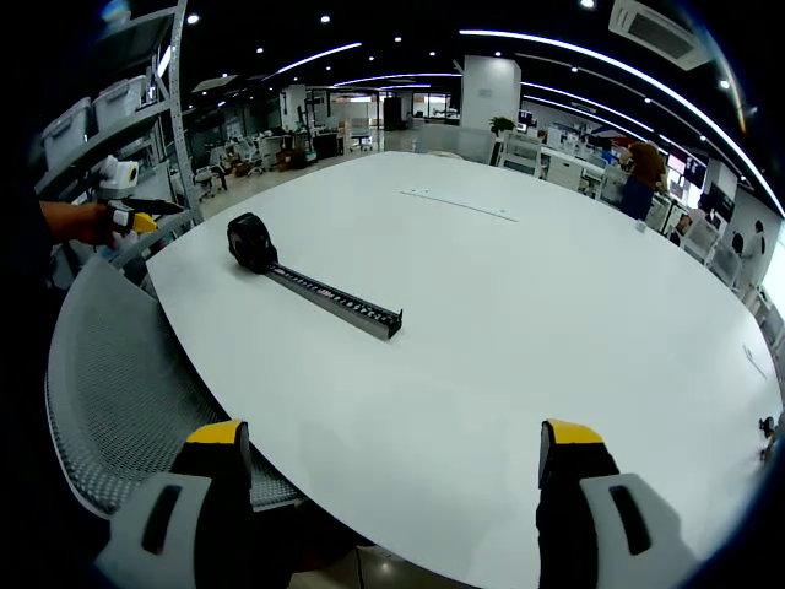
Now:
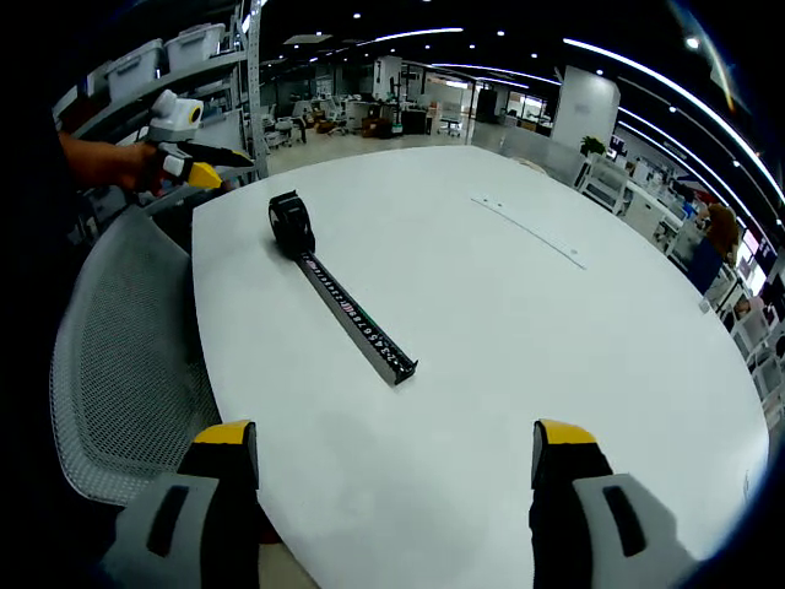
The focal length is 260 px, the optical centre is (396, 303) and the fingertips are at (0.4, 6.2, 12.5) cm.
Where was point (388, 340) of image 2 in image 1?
[370, 305]
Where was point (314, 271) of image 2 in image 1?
[284, 276]
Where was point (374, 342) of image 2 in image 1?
[359, 310]
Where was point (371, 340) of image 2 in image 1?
[355, 310]
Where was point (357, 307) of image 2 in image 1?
[333, 290]
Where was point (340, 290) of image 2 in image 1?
[313, 282]
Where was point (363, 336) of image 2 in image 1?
[347, 310]
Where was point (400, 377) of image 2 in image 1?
[392, 329]
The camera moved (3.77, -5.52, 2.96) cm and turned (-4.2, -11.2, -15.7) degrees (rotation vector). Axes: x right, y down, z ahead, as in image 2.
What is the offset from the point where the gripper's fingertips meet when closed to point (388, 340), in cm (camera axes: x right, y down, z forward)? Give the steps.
Match in image 1: (370, 305)
Lens distortion: small
Without the rotation = (370, 305) rotated by (4.2, 11.2, 15.7) degrees = (423, 286)
Disparity in y = 286 - 340 = -54 px
Pixels from centre = 286 - 303 = -17 px
Depth = (focal length × move down - pixels from centre × move ahead) / disparity = (260 × (-5.52) - (-17) × 2.96) / (-54) = (-1435.2 - (-50.32)) / (-54) = -1384.88 / (-54) = 25.6 cm
Right of the camera = (x - centre x) × depth / focal length = (388 - 396) × 25.6 / 260 = -0.8 cm
Down from the camera = (y - centre y) × depth / focal length = (340 - 303) × 25.6 / 260 = 3.6 cm
Offset = (right, down, depth) - fingertips = (-0.8, 3.6, 25.6) - (0.4, 6.2, 12.5) = (-1.2, -2.6, 13.1) cm
Would closing now pinch that exact spot? no
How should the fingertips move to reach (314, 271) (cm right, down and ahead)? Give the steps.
Match in image 1: (284, 276)
Lens distortion: too large to triangulate
Depth by eye ≈ 32.7 cm
Right of the camera ≈ -10.7 cm
Down from the camera ≈ -4.1 cm
Offset = (right, down, depth) - fingertips = (-10.7, -4.1, 32.7) - (0.4, 6.2, 12.5) = (-11.1, -10.3, 20.2) cm
Would closing now pinch that exact spot? no
